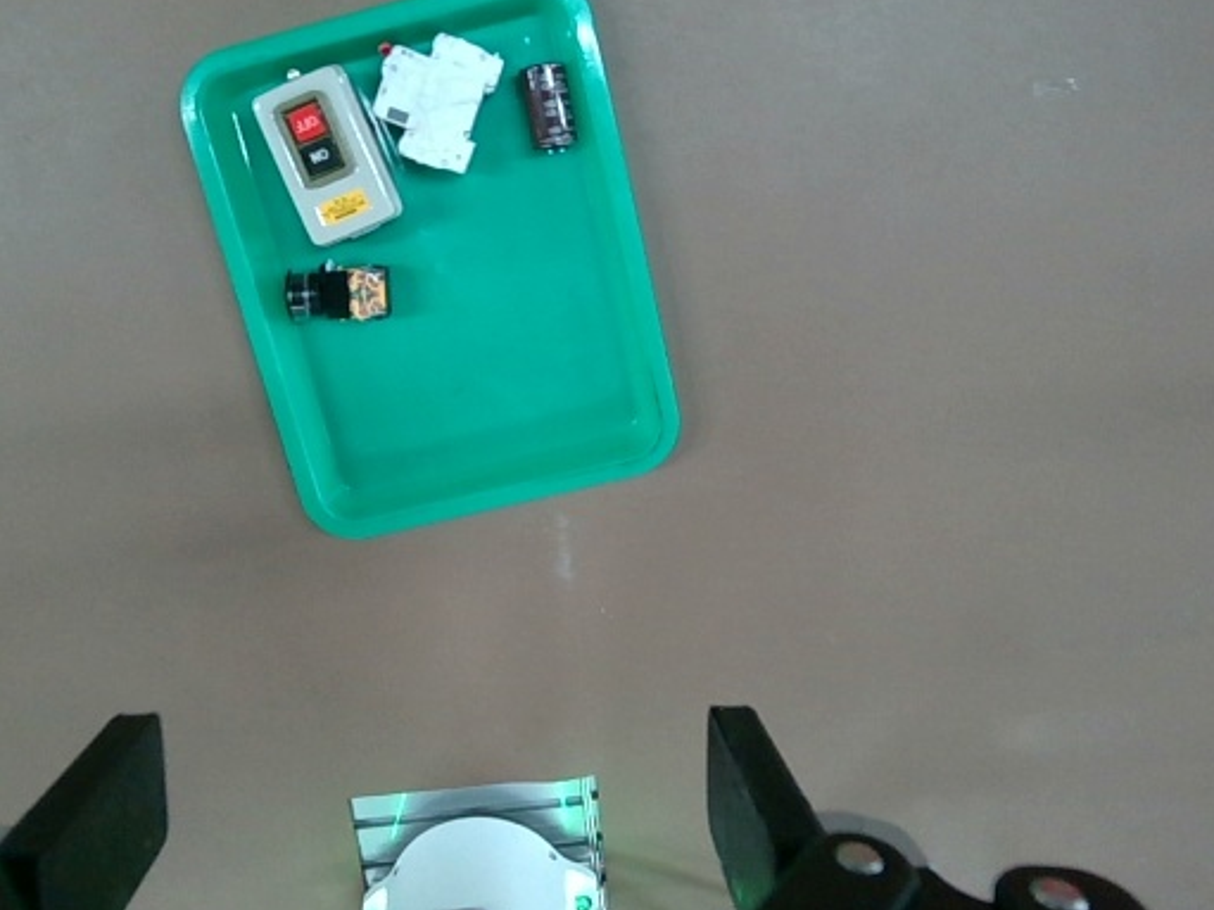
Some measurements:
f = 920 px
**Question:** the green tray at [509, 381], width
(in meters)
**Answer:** 0.262 meters

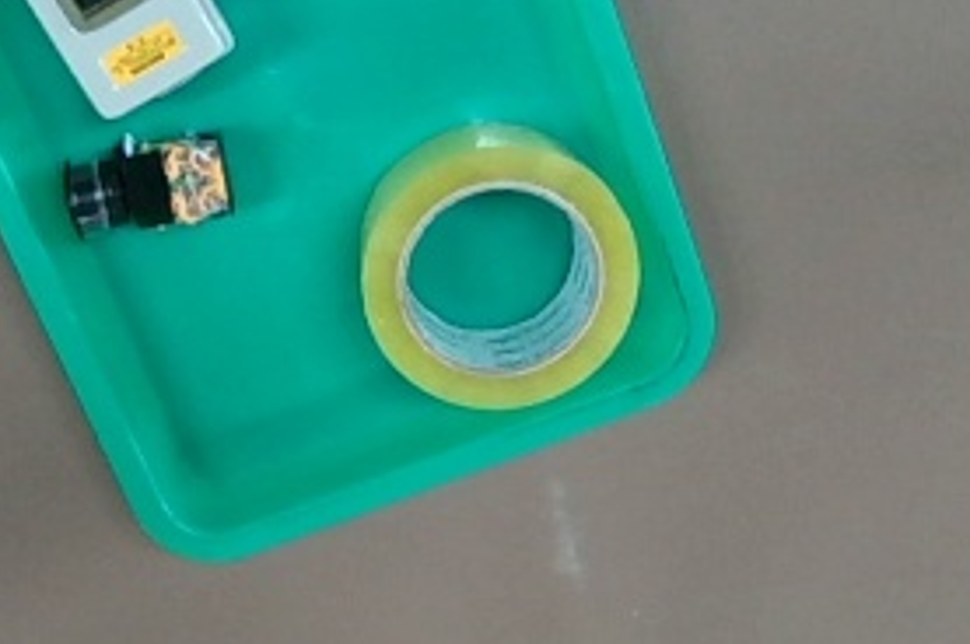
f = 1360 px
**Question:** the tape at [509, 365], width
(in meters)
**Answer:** 0.111 meters

